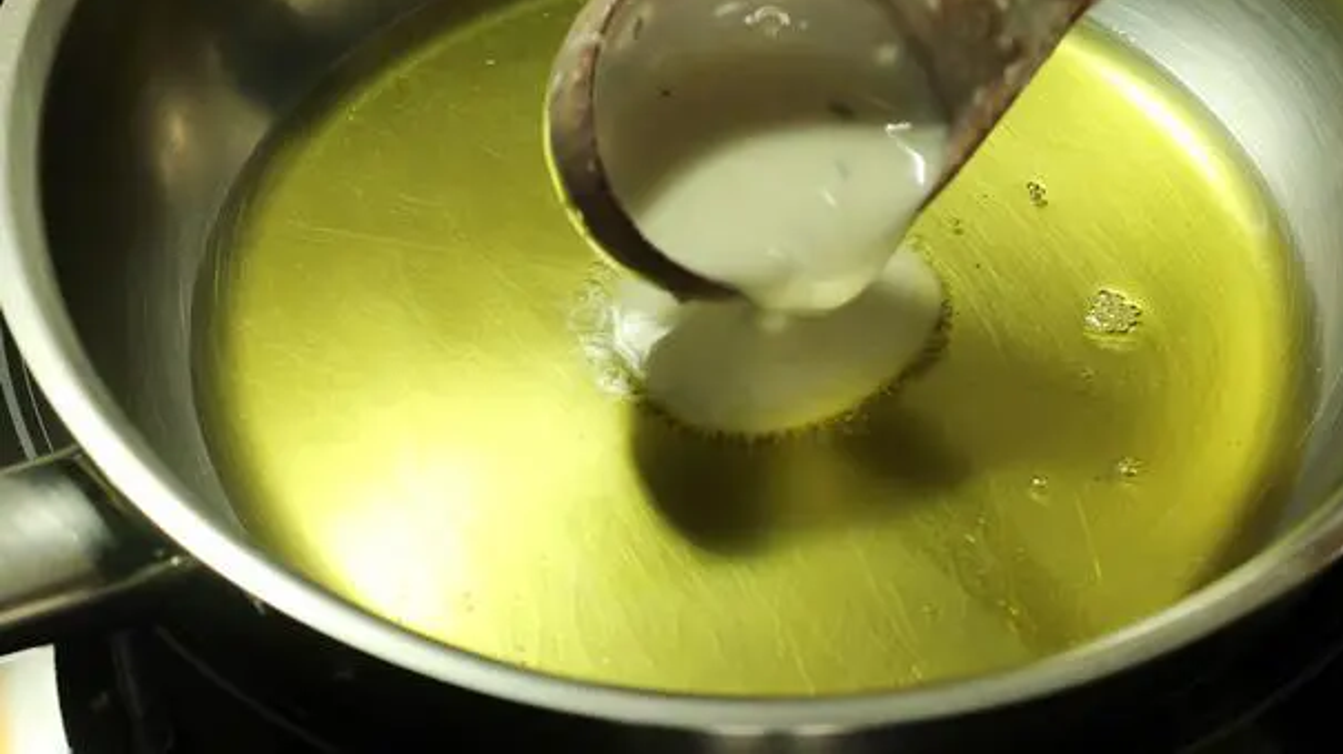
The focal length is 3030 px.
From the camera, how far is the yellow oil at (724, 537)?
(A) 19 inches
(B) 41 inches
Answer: A
